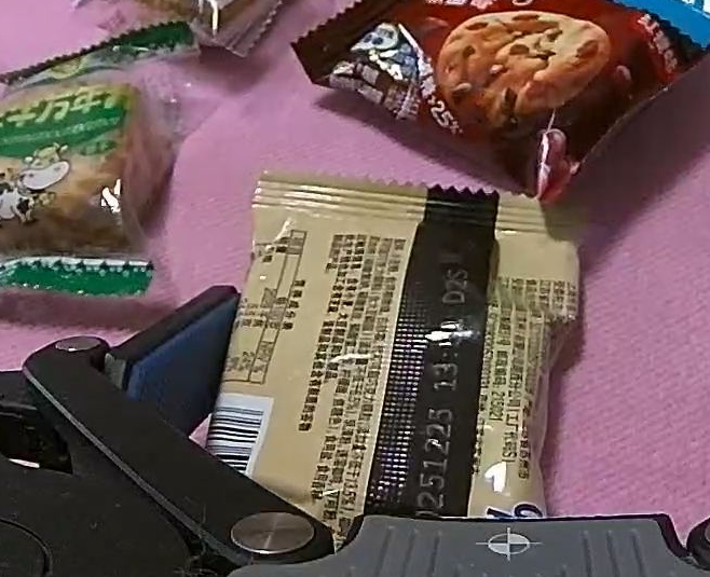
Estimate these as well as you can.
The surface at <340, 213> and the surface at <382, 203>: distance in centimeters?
0.9 cm.
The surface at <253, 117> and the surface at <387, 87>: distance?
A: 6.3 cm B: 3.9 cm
B
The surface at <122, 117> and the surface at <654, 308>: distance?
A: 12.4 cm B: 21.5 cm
A
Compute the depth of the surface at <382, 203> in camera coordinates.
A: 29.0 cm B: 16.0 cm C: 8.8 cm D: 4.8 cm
B
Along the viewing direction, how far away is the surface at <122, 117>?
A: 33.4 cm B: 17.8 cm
B
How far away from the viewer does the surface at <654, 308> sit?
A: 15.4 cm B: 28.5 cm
A
